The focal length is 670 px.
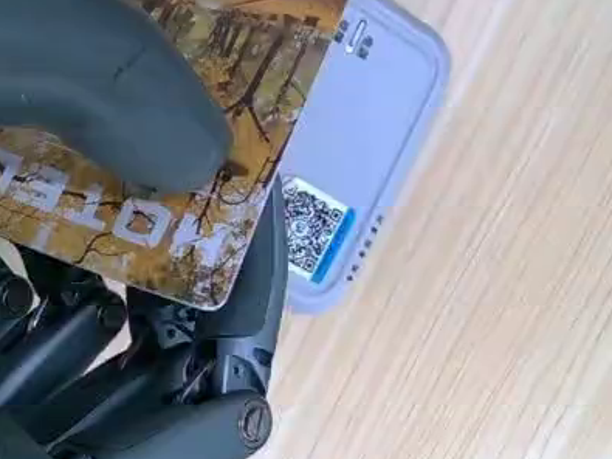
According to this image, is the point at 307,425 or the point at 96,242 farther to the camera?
the point at 307,425

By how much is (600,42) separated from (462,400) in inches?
5.34

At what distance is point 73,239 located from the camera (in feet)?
0.41

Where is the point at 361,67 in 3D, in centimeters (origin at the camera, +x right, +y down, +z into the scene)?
(1.5, -4.5, 19.2)

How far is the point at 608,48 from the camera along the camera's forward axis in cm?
25.0

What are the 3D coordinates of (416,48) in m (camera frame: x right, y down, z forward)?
(0.030, -0.051, 0.199)

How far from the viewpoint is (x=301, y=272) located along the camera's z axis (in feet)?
0.64

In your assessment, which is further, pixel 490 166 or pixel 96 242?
pixel 490 166

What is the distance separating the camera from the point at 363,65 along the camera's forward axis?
0.632 ft

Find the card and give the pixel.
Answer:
(268, 67)

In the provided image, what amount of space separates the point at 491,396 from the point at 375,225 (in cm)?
10.4

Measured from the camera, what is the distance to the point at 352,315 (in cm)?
23.5

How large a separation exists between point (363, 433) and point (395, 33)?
0.458ft

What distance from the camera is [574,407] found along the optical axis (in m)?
0.28

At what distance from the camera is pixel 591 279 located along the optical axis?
0.890ft

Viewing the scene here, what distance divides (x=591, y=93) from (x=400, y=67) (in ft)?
0.29

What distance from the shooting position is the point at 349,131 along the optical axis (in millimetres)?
195
